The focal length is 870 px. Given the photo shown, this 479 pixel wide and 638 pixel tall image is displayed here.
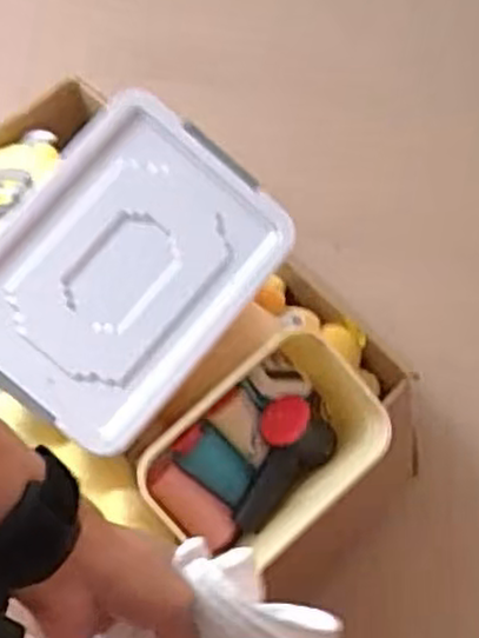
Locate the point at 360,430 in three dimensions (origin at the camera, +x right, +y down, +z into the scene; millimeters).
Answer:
(129, 118, 915)

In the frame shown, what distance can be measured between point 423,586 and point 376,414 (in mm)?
581

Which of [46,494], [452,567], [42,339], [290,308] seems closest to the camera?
[46,494]

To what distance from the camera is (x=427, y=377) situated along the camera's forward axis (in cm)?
150.2

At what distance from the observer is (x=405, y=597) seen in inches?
53.03

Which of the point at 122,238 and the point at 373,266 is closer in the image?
the point at 122,238

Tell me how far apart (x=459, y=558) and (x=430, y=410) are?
10.04 inches

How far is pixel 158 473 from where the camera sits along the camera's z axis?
955mm

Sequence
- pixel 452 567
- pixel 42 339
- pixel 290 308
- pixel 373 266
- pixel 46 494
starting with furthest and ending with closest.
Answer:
pixel 373 266
pixel 452 567
pixel 290 308
pixel 42 339
pixel 46 494

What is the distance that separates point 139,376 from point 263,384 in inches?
6.70

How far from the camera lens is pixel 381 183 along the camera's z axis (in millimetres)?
1544

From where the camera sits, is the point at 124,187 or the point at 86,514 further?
the point at 124,187

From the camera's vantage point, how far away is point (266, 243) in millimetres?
908

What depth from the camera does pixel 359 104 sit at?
1501 mm

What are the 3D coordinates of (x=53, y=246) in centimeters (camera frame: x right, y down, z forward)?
(-18.7, -7.2, 88.0)

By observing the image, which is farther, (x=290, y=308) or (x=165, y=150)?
(x=290, y=308)

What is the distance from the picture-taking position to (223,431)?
0.96 m

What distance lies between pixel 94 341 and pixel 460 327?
85.4cm

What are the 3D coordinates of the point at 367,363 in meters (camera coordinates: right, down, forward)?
(0.159, 0.055, 1.074)

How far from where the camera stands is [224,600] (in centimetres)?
44.2

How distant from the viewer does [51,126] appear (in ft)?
3.94

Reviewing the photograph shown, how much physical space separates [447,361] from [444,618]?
438mm

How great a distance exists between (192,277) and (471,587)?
76.9 centimetres
